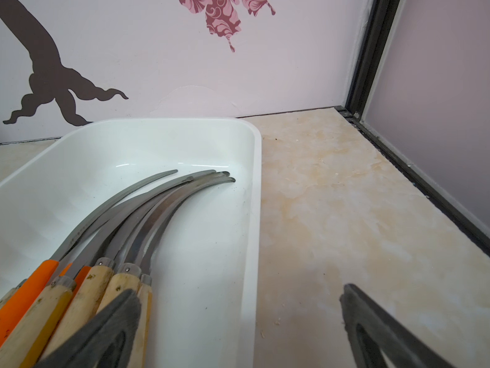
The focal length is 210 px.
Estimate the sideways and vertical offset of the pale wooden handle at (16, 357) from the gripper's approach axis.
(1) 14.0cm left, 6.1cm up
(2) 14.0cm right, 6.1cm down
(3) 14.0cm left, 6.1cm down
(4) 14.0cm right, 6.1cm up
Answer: 3
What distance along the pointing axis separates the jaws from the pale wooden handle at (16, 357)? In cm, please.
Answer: 0.7cm
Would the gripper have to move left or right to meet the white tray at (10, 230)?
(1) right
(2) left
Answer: 2
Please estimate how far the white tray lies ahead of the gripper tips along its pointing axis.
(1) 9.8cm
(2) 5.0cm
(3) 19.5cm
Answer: 1
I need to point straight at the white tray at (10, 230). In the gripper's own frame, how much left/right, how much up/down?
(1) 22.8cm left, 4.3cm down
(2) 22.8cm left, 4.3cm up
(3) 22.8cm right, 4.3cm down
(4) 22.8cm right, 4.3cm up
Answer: 1
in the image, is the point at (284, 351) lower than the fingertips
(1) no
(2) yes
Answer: 2
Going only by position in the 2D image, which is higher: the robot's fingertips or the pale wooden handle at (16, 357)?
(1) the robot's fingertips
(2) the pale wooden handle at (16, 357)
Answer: 1
